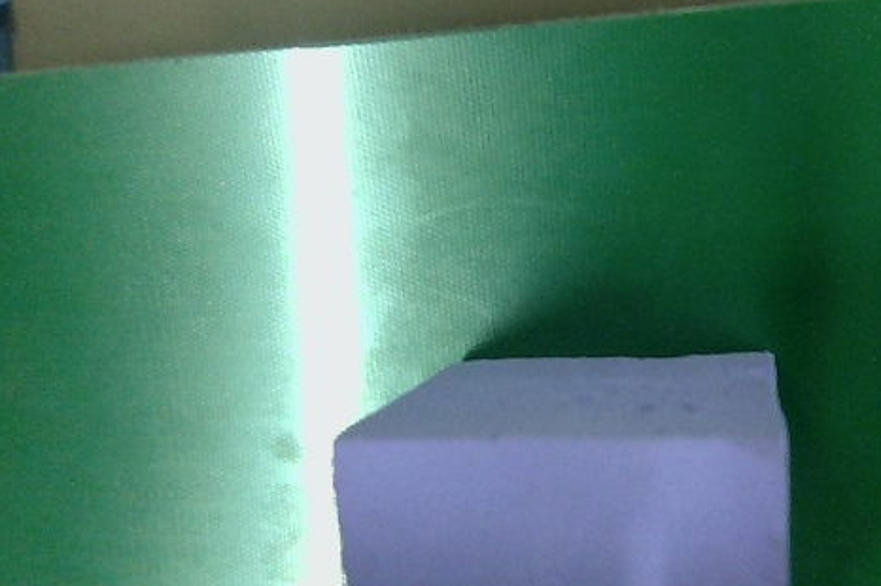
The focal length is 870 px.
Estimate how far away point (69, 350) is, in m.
0.183
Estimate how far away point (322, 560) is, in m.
0.178
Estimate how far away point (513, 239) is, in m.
0.162
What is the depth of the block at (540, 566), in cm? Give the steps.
True size: about 5.9 cm
Endpoints: (344, 571), (789, 560)
Size in the image = sqrt((789 - 344)^2 + (571 - 560)^2) = 445 px
Distance from the camera = focal length * true size / size in the image = 870 * 5.9 / 445 = 11.5 cm
